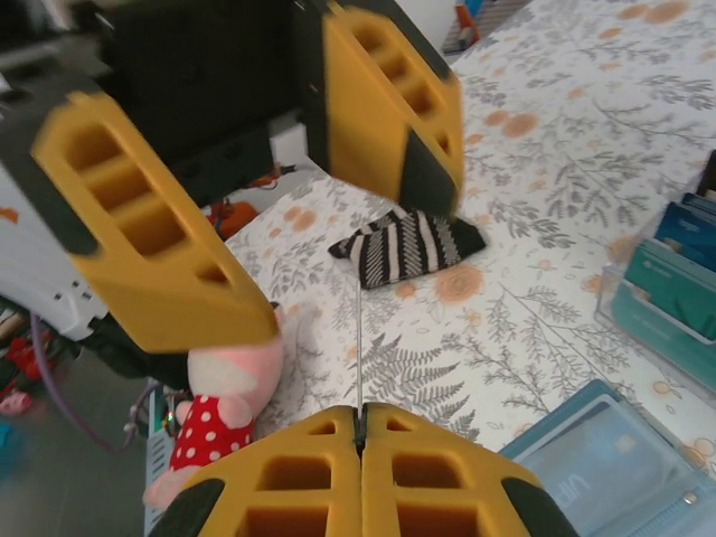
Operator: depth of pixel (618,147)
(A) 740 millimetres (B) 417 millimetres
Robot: B
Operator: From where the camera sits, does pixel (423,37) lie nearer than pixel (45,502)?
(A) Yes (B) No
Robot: A
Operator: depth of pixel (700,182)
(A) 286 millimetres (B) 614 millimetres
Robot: A
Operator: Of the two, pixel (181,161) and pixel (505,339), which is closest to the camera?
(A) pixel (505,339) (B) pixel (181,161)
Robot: B
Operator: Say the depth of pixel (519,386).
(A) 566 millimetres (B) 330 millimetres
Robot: B
